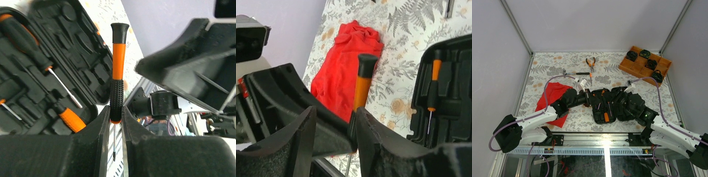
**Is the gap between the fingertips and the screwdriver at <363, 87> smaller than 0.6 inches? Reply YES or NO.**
NO

